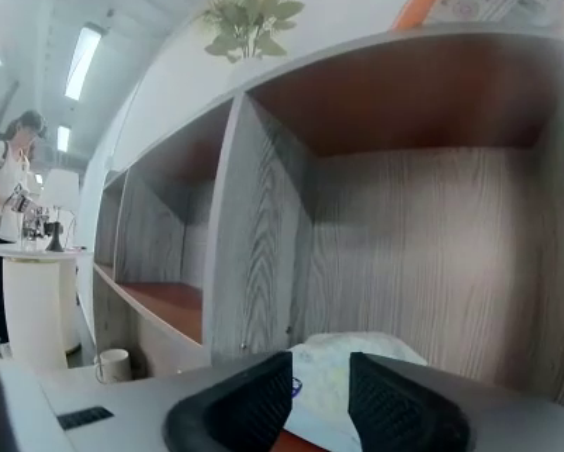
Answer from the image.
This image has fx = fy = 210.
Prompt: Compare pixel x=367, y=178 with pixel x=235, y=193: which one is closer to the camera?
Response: pixel x=235, y=193

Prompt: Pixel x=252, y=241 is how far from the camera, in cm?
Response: 18.3

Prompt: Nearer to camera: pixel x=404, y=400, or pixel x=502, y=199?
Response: pixel x=404, y=400

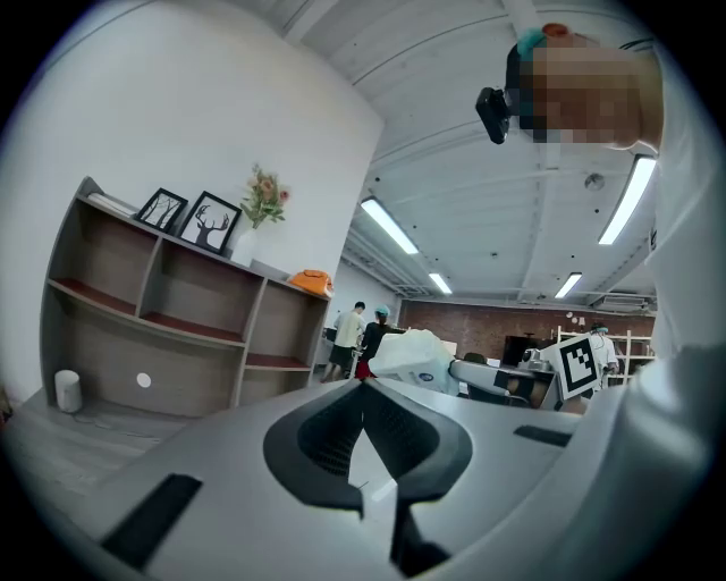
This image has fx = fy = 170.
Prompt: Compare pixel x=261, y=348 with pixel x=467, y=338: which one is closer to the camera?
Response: pixel x=261, y=348

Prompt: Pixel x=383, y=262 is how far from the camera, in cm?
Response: 391.0

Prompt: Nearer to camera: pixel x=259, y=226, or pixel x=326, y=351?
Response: pixel x=259, y=226

